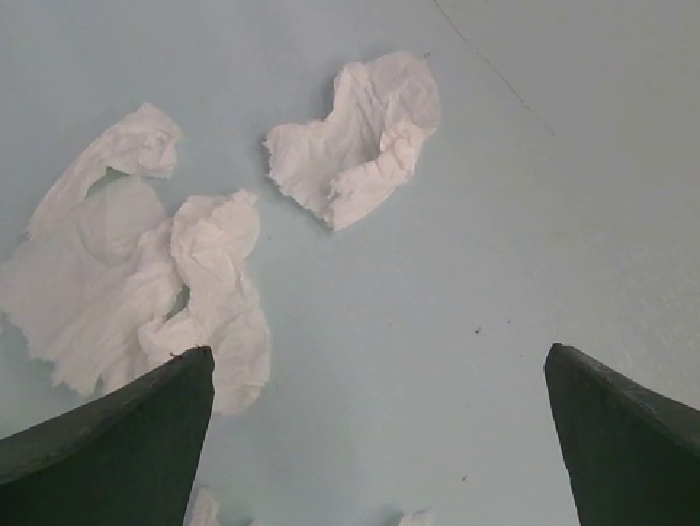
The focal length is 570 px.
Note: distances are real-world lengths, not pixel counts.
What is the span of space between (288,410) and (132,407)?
18.2 centimetres

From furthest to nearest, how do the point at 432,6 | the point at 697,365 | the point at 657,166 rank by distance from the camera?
the point at 432,6
the point at 657,166
the point at 697,365

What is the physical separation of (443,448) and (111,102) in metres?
0.254

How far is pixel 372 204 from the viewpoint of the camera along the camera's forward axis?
29.4 centimetres

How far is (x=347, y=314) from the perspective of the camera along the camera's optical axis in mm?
285

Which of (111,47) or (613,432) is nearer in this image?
(613,432)

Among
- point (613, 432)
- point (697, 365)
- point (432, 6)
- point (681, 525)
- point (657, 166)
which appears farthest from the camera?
point (432, 6)

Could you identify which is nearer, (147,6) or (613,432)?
(613,432)

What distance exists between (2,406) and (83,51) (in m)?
0.195

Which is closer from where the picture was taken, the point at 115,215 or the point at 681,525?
the point at 681,525

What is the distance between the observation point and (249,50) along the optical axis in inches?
12.57

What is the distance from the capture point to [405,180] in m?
0.296

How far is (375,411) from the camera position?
27.5 centimetres

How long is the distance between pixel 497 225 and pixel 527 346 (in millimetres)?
63

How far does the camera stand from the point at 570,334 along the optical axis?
10.78 inches

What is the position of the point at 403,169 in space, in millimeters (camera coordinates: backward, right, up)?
(-289, 27, 47)

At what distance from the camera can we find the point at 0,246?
31.0 centimetres

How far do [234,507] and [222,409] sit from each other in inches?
1.86

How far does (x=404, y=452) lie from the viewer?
0.270 meters

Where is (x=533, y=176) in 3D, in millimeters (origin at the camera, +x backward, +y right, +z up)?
(-291, 96, 45)

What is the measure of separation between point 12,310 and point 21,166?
0.081 metres

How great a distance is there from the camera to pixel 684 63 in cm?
29.6

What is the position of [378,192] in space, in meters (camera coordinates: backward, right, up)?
(-0.293, 0.015, 0.036)
